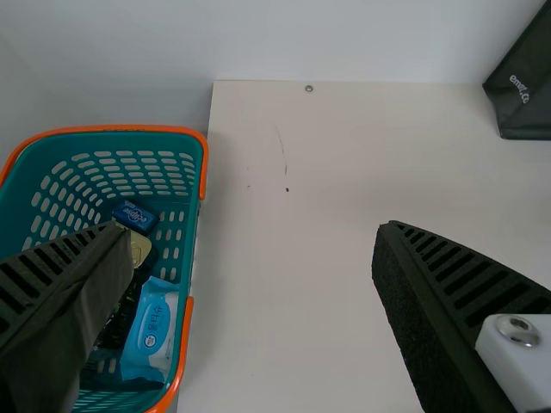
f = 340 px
Camera distance of the spot at (x=36, y=120)? Tell me briefly.

Close to 0.62 m.

I'm trying to figure out if the spot at (x=490, y=307) or the spot at (x=128, y=19) is closer to the camera. Which? Tell me briefly.

The spot at (x=490, y=307) is closer to the camera.

Give me the range from the camera to the spot at (x=202, y=235). Tell me briefly.

I'd estimate 0.47 m.

i need the depth for the spot at (x=94, y=52)
Tell me briefly.

The depth is 0.55 m.

